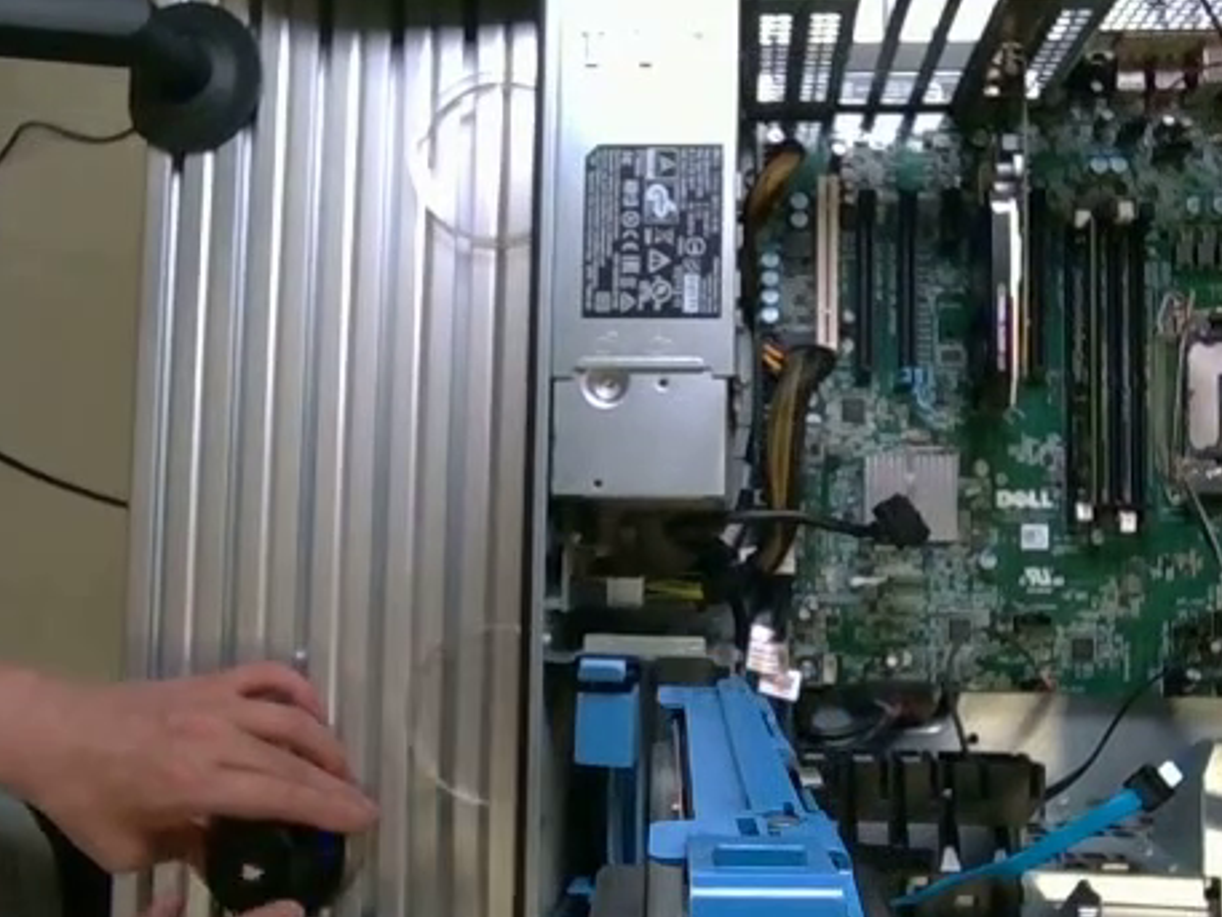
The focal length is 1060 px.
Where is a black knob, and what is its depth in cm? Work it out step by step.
Position in the image: (260, 864)
Opposite edges: (204, 865), (343, 869)
Size in pixels = √((343 - 204)² + (869 - 865)²) = 139 px
True size ≈ 6.6 cm
Depth = focal length · true size / size in pixels = 1060 · 6.6 / 139 = 50.3 cm
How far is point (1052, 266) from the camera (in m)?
0.515
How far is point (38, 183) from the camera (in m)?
1.517
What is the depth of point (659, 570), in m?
0.518
